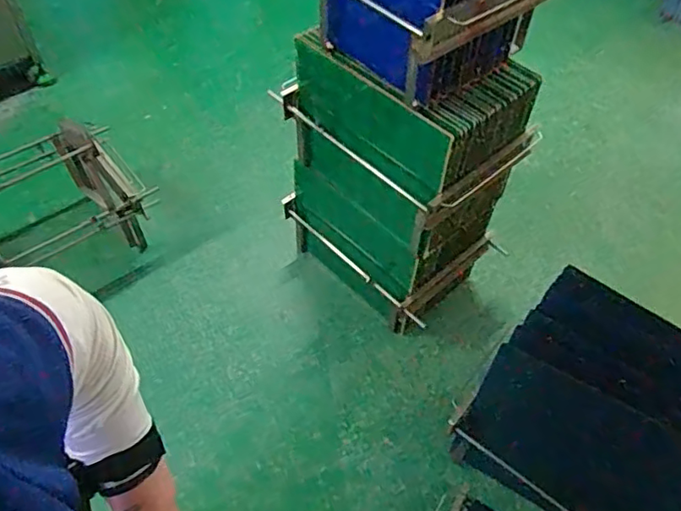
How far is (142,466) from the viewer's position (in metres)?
0.507

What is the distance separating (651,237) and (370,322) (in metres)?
1.256

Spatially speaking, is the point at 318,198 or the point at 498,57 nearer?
the point at 498,57

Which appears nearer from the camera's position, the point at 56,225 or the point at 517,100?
the point at 517,100

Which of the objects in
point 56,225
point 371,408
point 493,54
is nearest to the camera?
point 493,54

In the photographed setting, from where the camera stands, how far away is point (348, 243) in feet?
6.200

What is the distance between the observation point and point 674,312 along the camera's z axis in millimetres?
2036

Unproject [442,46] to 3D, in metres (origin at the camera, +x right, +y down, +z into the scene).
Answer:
(0.196, -0.403, 1.105)

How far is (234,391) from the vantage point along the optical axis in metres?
1.741

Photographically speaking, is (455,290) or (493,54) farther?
(455,290)

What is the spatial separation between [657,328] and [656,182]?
4.610 ft

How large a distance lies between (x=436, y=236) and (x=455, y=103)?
39.6cm

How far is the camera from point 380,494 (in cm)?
154.6

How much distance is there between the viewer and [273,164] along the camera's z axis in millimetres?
2397

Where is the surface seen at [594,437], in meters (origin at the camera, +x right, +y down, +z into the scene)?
(0.629, 0.453, 1.412)

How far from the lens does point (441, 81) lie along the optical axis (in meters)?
1.235

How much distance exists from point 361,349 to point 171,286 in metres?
0.705

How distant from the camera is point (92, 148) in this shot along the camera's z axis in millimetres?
1737

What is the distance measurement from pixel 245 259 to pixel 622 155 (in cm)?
174.5

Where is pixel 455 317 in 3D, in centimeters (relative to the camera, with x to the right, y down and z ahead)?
(39.8, 21.4, 196.5)

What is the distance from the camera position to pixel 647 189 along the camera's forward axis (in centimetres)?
245.6

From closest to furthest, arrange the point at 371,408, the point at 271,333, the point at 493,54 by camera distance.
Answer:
the point at 493,54 < the point at 371,408 < the point at 271,333

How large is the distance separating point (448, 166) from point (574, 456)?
0.803m
